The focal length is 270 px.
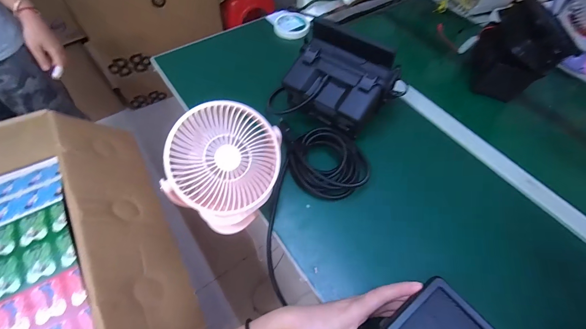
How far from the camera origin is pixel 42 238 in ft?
2.119

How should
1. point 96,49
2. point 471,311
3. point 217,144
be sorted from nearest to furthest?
point 471,311
point 217,144
point 96,49

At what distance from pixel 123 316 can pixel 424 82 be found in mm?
1004

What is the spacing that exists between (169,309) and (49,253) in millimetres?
319

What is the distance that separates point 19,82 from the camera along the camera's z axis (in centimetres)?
74.2

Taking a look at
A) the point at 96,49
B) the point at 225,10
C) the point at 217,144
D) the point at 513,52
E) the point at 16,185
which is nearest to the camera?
the point at 217,144

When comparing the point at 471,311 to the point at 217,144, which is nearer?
the point at 471,311

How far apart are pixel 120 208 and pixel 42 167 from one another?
1.096 feet

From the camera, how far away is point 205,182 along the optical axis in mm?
355

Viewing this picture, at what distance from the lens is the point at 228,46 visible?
741 mm

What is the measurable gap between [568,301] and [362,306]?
0.345 meters

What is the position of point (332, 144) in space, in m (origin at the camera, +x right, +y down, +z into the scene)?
(0.071, -0.037, 0.484)

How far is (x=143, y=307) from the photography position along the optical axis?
0.559 m

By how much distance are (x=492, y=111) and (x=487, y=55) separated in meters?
0.142

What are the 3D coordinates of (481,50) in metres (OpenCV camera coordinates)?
(0.439, -0.265, 0.630)

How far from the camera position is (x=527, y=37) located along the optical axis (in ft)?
1.699

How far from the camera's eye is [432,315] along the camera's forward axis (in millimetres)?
258

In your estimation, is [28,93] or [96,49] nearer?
[28,93]

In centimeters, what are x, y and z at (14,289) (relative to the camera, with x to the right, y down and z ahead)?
(-61.0, 27.3, 59.5)

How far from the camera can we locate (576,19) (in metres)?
0.682

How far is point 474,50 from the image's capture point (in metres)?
0.673

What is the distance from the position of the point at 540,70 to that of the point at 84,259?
970 millimetres

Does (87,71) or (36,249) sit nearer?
(36,249)
